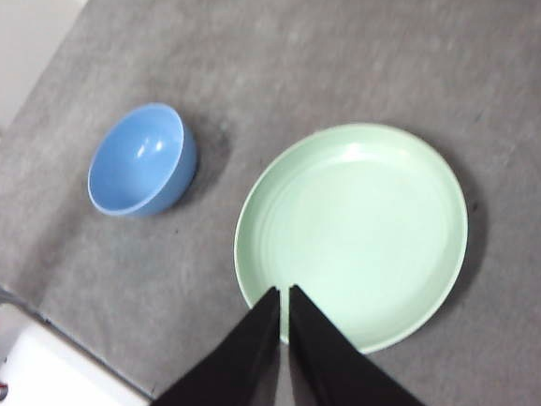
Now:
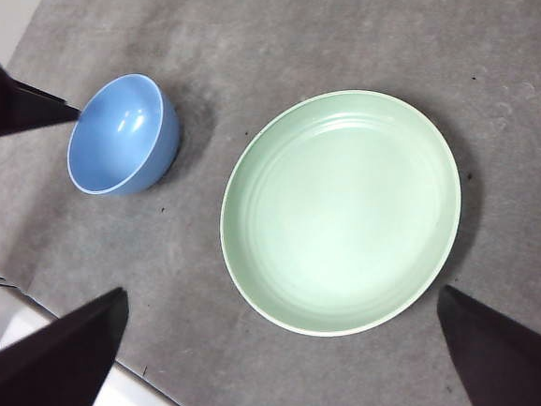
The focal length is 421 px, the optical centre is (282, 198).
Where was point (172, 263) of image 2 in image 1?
[184, 284]
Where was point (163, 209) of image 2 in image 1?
[177, 231]
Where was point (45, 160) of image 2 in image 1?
[62, 182]
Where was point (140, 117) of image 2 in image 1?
[160, 144]
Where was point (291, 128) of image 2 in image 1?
[305, 158]
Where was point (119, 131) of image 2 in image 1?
[139, 156]
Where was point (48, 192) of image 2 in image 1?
[63, 213]
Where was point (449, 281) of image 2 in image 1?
[457, 305]
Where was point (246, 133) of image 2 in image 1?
[261, 162]
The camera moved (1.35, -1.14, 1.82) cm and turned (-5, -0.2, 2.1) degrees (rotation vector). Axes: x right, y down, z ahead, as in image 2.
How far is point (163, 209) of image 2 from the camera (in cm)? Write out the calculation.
In image 1: (177, 231)
Lens distortion: small
Without the rotation = (177, 231) rotated by (5, 0.2, -2.1) degrees = (180, 198)
Disparity in x = 180 - 163 = 17 px
Pixels from centre = 180 - 282 = -102 px
Depth = (focal length * move right - pixels from centre * move ahead) / disparity = (421 * 1.35 - (-102) * 1.82) / 17 = (568.35 - (-185.64)) / 17 = 753.99 / 17 = 44.4 cm
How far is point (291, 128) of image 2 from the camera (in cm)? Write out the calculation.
In image 1: (305, 158)
Lens distortion: small
Without the rotation = (305, 158) rotated by (5, 0.2, -2.1) degrees = (305, 120)
Disparity in x = 305 - 291 = 14 px
Pixels from centre = 305 - 282 = 23 px
Depth = (focal length * move right - pixels from centre * move ahead) / disparity = (421 * 1.35 - 23 * 1.82) / 14 = (568.35 - 41.86) / 14 = 526.49 / 14 = 37.6 cm
